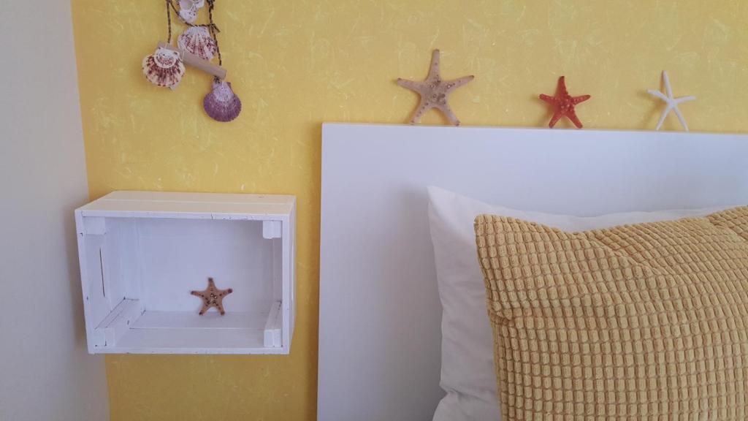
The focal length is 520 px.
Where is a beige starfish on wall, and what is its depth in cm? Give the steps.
Pixel: (434, 91)
Edge pixels: (419, 120), (438, 50)
Apparent size = √((438 - 419)² + (120 - 50)²) = 73 px
Physical size ≈ 13.6 cm
Depth = focal length · physical size / apparent size = 520 · 13.6 / 73 = 96.9 cm
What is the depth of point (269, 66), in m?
0.96
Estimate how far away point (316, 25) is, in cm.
95.6
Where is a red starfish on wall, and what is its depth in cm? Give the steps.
Pixel: (564, 104)
Edge pixels: (559, 78), (578, 128)
Apparent size = √((578 - 559)² + (128 - 78)²) = 53 px
Physical size ≈ 10.2 cm
Depth = focal length · physical size / apparent size = 520 · 10.2 / 53 = 100.1 cm
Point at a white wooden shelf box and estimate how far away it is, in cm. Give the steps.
Pixel: (182, 262)
Edge pixels: (82, 270), (294, 274)
Apparent size = √((294 - 82)² + (274 - 270)²) = 212 px
Physical size ≈ 39.8 cm
Depth = focal length · physical size / apparent size = 520 · 39.8 / 212 = 97.6 cm
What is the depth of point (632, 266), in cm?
70.9
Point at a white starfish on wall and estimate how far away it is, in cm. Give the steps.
Pixel: (670, 101)
Edge pixels: (662, 71), (687, 131)
Apparent size = √((687 - 662)² + (131 - 71)²) = 65 px
Physical size ≈ 12.5 cm
Depth = focal length · physical size / apparent size = 520 · 12.5 / 65 = 100.0 cm
